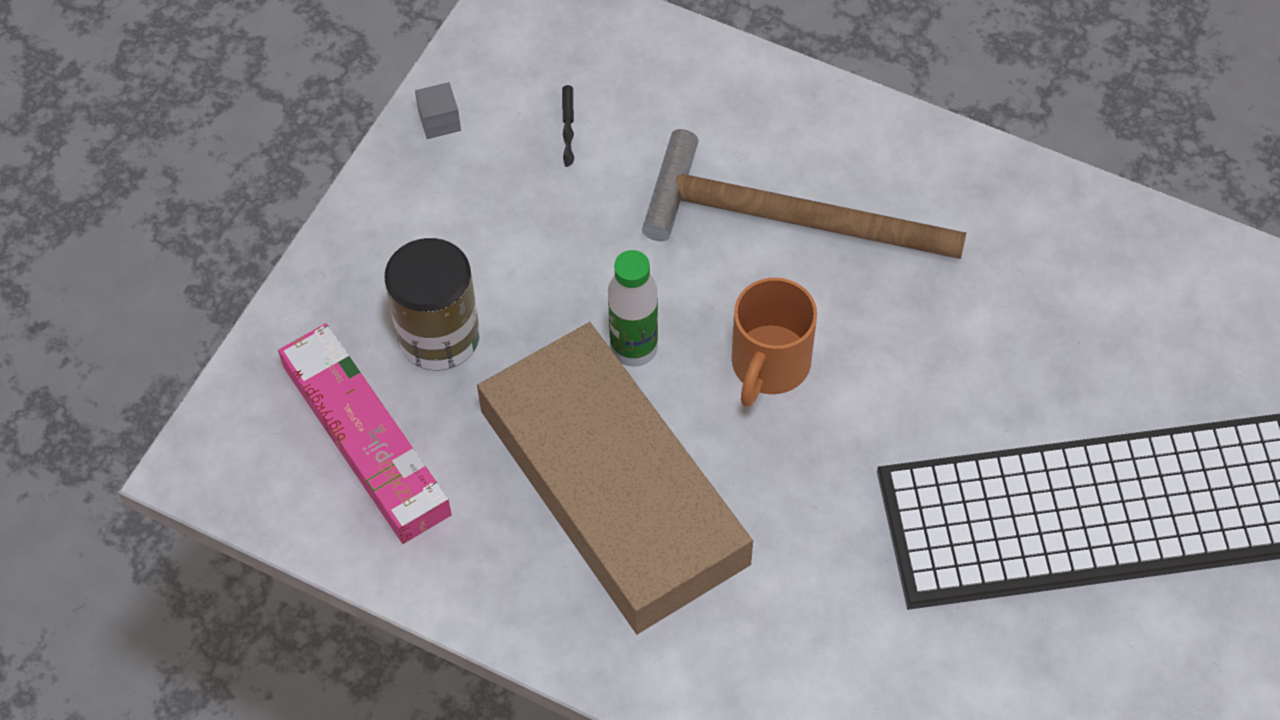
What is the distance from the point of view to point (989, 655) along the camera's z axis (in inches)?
67.79

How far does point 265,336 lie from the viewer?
6.168ft

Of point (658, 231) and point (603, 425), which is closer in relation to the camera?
point (603, 425)

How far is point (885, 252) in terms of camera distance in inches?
75.48

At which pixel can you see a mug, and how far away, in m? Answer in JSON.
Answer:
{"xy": [774, 325], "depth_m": 1.875}

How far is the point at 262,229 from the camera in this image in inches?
107.73

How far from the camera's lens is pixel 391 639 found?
8.039 ft

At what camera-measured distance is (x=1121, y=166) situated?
2772 mm

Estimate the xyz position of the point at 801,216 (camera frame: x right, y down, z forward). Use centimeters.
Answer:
(14.8, -13.1, 191.3)

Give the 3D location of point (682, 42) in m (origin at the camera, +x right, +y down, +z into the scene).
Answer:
(0.041, -0.310, 2.040)

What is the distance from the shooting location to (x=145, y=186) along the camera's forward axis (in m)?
2.772

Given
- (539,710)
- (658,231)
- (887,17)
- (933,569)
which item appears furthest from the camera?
(887,17)

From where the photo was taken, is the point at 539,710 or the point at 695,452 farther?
the point at 539,710

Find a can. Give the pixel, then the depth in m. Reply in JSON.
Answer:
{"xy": [432, 303], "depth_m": 1.766}

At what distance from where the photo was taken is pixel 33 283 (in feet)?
8.854

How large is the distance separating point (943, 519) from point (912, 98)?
0.453 metres

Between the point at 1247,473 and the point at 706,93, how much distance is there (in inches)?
24.32

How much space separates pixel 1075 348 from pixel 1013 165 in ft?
0.663

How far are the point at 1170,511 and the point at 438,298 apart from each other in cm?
64.5
